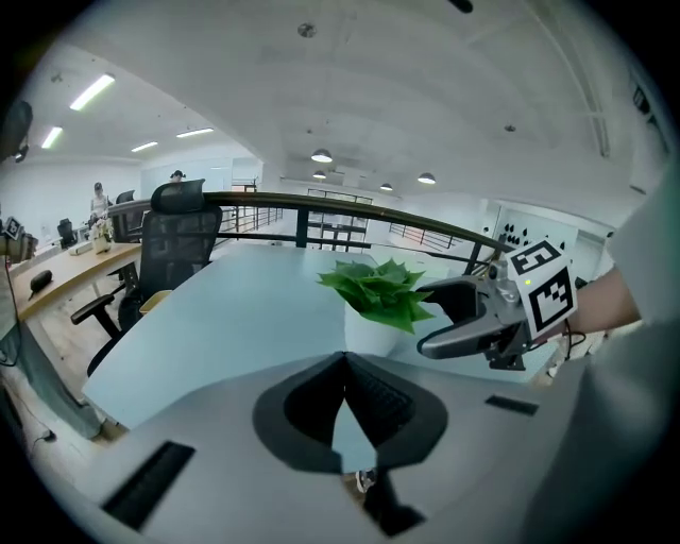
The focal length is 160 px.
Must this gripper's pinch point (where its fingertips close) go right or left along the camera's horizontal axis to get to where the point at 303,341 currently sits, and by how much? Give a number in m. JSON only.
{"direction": "left", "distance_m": 0.070}

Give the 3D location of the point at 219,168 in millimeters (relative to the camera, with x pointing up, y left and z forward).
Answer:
(3259, 3735, 3776)

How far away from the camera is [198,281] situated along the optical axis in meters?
0.37

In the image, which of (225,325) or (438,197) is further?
(438,197)

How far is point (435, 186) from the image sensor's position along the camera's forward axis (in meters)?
4.87

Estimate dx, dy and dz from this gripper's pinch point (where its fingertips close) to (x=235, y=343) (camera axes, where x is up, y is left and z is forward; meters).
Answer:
(-0.064, 0.180, 0.116)

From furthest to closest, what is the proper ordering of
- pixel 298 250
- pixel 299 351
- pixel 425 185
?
pixel 425 185 → pixel 298 250 → pixel 299 351

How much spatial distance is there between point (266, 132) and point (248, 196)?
399.6cm

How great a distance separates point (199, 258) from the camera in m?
0.57

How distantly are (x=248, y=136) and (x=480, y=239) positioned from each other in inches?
160.44

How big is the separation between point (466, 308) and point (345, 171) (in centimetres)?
679.8

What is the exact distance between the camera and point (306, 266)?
1.912 ft

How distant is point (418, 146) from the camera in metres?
3.81

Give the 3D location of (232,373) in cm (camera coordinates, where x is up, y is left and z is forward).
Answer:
(-14.0, 14.9, 17.7)

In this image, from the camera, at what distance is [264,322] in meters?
0.29

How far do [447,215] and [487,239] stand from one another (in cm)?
467.9

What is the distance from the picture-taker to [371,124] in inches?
130.56

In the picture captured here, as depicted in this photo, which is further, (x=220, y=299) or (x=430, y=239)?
(x=430, y=239)

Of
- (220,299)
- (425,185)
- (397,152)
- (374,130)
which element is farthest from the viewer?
(425,185)

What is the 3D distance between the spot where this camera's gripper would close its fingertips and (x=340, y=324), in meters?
0.21

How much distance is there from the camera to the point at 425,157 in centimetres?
432.1

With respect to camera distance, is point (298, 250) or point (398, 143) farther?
point (398, 143)

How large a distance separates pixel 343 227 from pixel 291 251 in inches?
301.74

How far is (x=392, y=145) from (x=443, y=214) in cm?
288.4

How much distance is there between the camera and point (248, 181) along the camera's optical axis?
175.00 inches

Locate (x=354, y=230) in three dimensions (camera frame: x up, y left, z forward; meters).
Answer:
(2.207, -0.770, 8.079)

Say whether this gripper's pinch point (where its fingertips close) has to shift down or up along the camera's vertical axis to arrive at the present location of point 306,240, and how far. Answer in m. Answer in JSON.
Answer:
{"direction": "up", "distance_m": 0.230}
